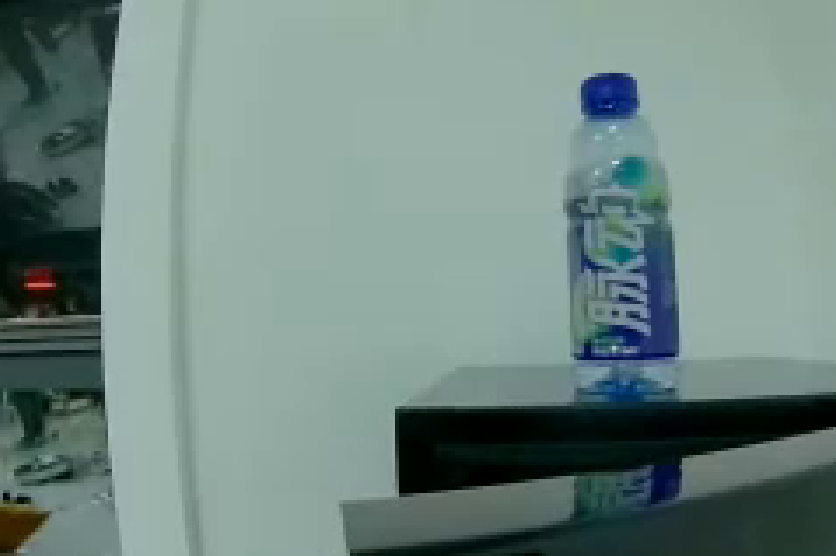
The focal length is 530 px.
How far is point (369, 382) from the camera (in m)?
0.635
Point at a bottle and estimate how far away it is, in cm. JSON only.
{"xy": [617, 180], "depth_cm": 31.3}
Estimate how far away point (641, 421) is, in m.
0.267
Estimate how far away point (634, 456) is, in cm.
26.5
